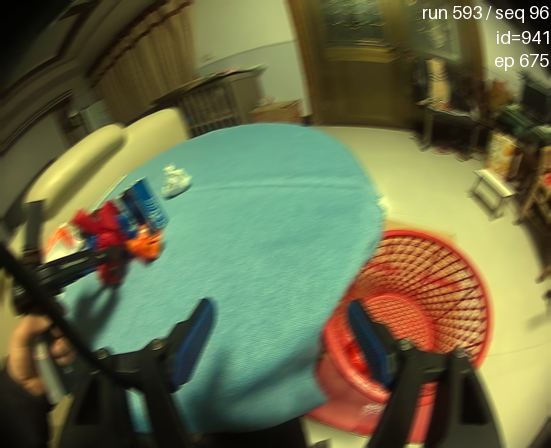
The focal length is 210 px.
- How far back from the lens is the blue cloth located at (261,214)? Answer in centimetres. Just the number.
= 28.9
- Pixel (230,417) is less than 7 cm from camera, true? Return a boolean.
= False
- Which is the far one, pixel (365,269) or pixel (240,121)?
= pixel (240,121)
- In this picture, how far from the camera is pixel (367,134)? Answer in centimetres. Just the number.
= 196.4
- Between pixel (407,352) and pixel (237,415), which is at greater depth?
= pixel (237,415)
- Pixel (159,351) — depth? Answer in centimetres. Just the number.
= 6.5
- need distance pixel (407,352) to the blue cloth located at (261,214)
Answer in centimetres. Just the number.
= 25.1
